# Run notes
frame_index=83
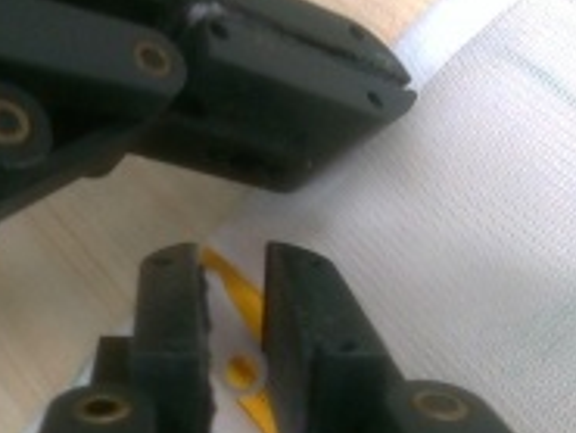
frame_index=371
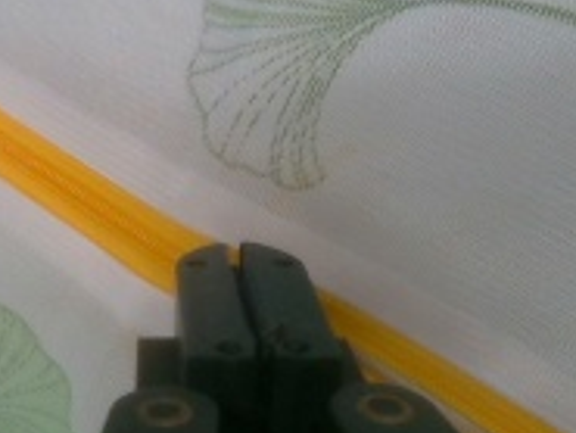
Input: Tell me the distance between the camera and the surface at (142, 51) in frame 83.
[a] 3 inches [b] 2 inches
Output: a
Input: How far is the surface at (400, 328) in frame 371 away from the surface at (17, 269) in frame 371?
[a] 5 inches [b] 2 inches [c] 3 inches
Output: c
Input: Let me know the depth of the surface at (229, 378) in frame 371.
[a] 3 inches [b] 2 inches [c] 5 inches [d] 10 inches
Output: a
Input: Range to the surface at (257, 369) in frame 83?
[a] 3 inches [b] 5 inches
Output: b
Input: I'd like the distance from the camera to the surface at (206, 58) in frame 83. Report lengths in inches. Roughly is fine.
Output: 3 inches
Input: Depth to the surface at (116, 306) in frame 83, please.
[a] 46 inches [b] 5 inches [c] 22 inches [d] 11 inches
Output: b
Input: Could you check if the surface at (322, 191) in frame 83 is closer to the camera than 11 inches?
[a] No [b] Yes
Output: b
